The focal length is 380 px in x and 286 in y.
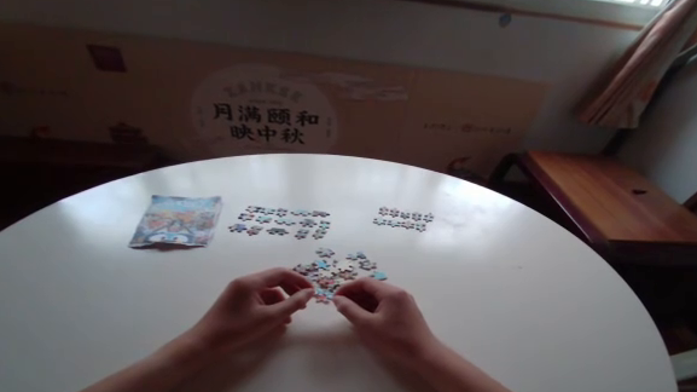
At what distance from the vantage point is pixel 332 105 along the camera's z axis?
1557mm

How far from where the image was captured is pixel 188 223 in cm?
53.4

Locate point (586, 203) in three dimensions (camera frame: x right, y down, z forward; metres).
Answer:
(0.742, 0.031, 1.152)

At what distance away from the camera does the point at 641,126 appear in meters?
1.501

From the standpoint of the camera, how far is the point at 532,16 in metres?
1.401

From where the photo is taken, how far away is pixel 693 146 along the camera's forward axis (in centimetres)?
128.8

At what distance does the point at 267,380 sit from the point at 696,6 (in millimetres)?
1814

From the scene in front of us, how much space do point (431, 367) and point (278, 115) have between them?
1.470 metres

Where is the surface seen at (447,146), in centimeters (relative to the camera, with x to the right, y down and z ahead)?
(42.7, -27.2, 168.7)

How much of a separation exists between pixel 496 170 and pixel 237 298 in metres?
1.606

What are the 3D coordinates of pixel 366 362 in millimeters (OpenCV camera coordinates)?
(17, 209, 334)

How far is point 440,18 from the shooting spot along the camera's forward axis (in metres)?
1.424

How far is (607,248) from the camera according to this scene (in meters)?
0.995

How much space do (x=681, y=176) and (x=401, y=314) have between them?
149.5 centimetres

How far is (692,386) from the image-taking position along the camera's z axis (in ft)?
3.303

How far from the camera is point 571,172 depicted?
54.08 inches

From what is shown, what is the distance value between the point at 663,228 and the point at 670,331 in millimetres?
504

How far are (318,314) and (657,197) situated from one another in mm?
1398
